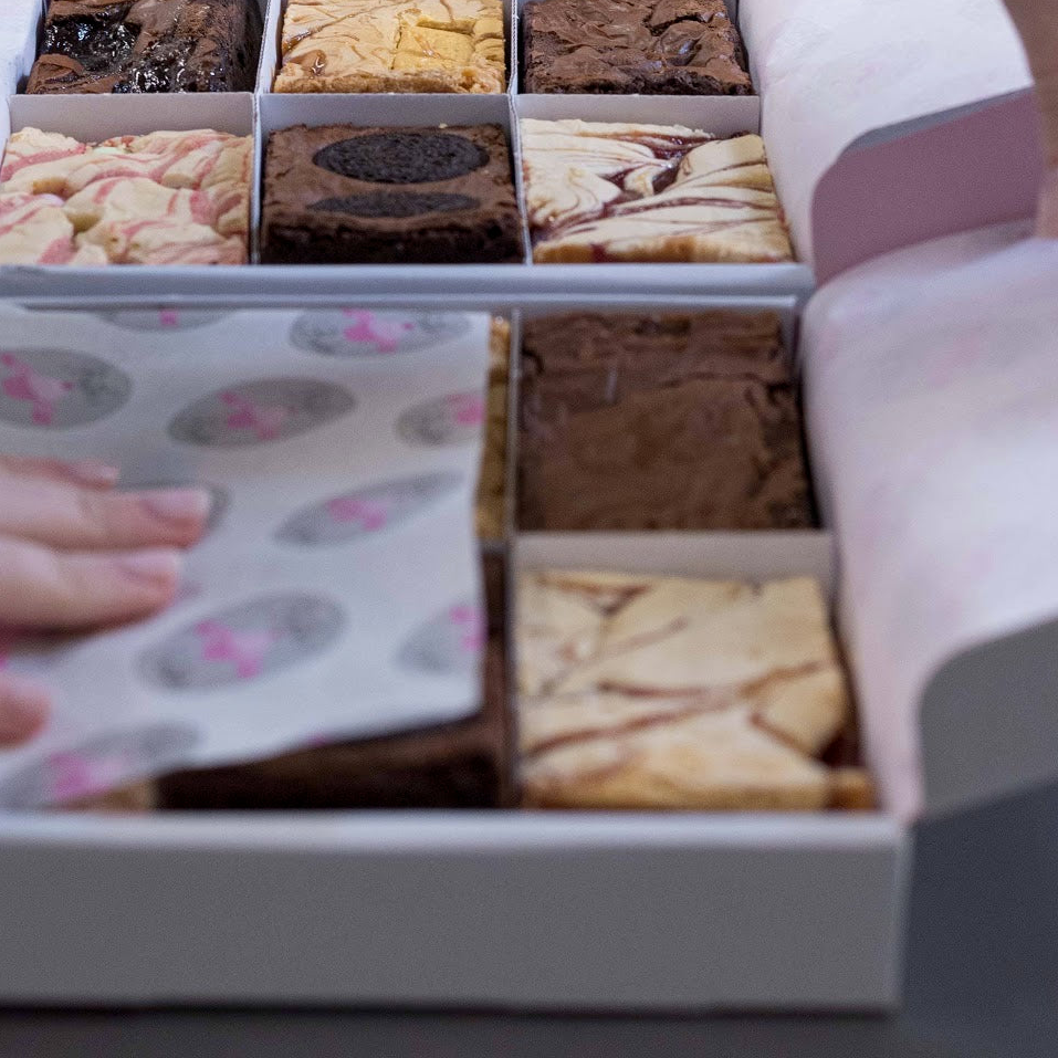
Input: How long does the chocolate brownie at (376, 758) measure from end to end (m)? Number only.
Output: 0.063
